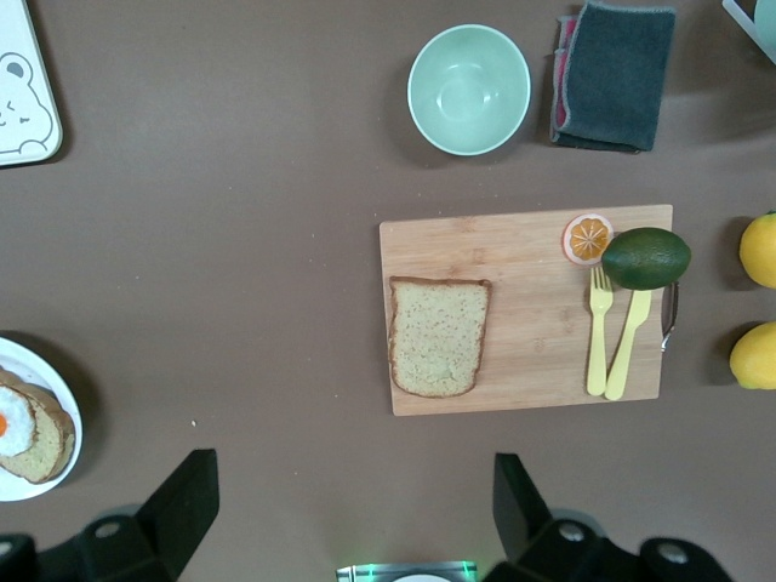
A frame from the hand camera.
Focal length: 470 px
Find the gripper displacement, left-right and up-down in the camera view, that aligns it with the blue bowl at pixel 469,79. Tell me briefly.
Answer:
Translate 9.7 centimeters to the right and 24.4 centimeters up.
How far left or right of the fingertips is the cutting board at pixel 537,338? Tell me briefly.
Answer:
Something like 18.9 centimeters to the right.
left shift needed to align gripper with the bread slice at pixel 438,321? (Y/N)
Answer:
N.
